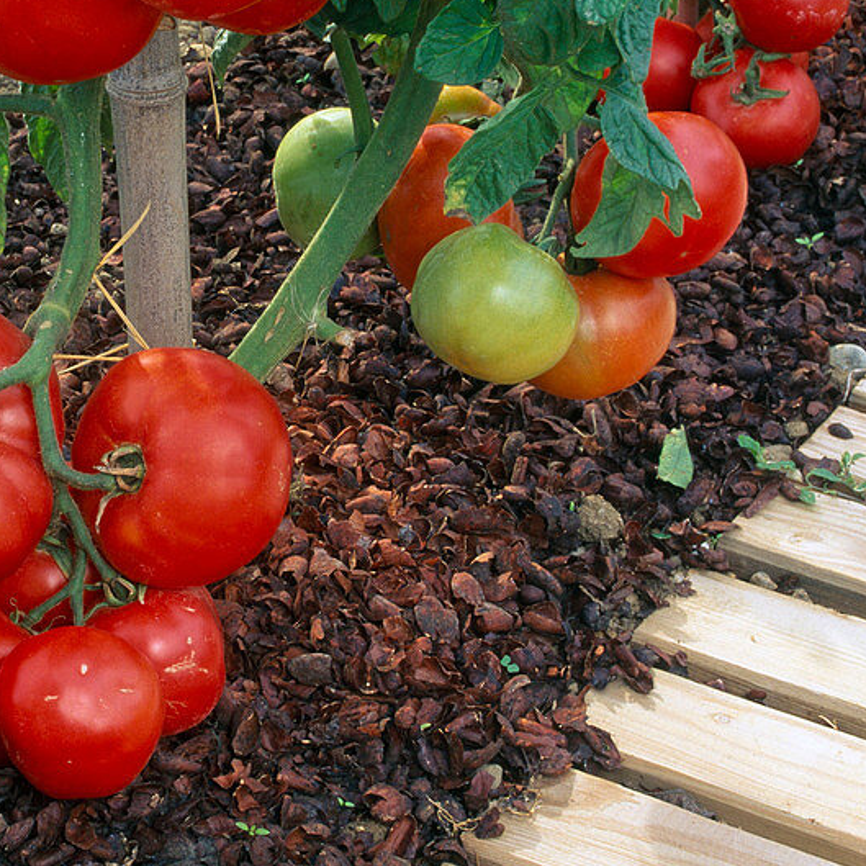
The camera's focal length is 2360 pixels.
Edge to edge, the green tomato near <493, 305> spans 6.6 cm.
